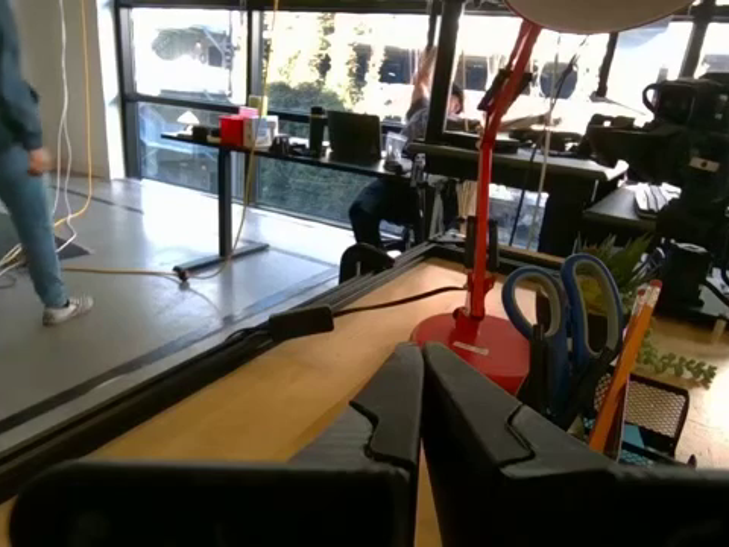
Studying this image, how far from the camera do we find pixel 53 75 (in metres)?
4.045

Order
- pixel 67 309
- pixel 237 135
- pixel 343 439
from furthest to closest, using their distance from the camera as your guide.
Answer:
pixel 237 135
pixel 67 309
pixel 343 439

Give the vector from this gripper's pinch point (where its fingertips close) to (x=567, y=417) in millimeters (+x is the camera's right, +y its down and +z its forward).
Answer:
(108, 65, 178)

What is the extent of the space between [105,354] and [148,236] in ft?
4.921

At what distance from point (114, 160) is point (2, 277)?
192.5 cm

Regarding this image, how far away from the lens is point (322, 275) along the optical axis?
294.6 centimetres

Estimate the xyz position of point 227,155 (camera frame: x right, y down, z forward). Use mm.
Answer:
(-788, -675, 2843)

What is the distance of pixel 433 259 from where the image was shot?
30.38 inches

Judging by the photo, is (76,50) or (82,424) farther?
(76,50)

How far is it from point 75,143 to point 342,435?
4939 millimetres

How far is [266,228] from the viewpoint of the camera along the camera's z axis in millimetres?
3685

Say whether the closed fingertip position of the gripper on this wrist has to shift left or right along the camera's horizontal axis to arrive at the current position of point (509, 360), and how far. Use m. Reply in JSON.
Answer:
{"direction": "right", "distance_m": 0.118}

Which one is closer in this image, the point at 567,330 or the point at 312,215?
the point at 567,330

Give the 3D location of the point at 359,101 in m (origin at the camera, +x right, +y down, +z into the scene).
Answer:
(-0.035, -1.162, 3.326)

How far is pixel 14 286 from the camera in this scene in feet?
8.154

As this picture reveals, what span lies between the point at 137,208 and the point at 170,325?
194.5cm

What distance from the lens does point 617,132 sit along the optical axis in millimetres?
522

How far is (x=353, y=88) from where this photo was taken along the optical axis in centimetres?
332.7

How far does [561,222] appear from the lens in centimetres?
125.4

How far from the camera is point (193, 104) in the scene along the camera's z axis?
3.909 meters

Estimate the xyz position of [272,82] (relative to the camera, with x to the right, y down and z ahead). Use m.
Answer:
(-0.663, -1.376, 3.572)

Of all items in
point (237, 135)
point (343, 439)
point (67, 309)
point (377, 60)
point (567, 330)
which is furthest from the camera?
point (377, 60)

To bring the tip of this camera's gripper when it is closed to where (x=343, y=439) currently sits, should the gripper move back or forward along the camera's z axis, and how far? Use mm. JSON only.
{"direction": "back", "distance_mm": 46}

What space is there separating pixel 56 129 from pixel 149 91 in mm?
881

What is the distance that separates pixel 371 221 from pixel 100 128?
2782 millimetres

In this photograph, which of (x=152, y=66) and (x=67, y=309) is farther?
(x=152, y=66)

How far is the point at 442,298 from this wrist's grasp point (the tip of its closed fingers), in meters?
0.522
